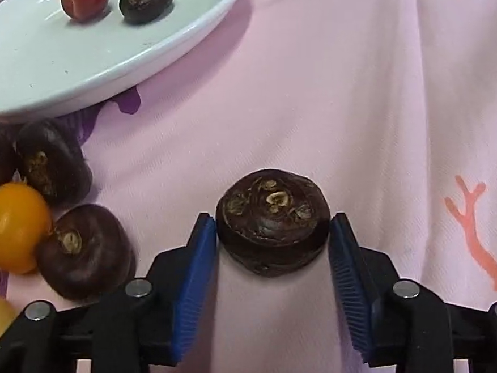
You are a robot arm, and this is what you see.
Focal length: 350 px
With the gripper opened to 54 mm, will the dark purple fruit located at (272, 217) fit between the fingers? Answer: Yes
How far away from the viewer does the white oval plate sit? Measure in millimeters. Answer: Around 217 mm
